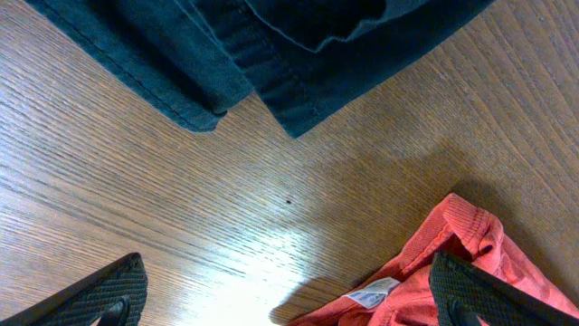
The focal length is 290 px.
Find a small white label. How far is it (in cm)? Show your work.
Position in the image: (368, 295)
Endpoints: (357, 302), (399, 282)
Size in pixels = √((399 - 357)² + (302 - 282)²) = 47 px
Physical size ≈ 3.3 cm
Depth = focal length · physical size / size in pixels = 290 · 3.3 / 47 = 20.4 cm
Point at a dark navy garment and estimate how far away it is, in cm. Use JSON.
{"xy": [197, 52], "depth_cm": 9.0}
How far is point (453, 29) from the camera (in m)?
0.081
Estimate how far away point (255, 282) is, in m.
0.192
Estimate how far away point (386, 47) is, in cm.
8.2
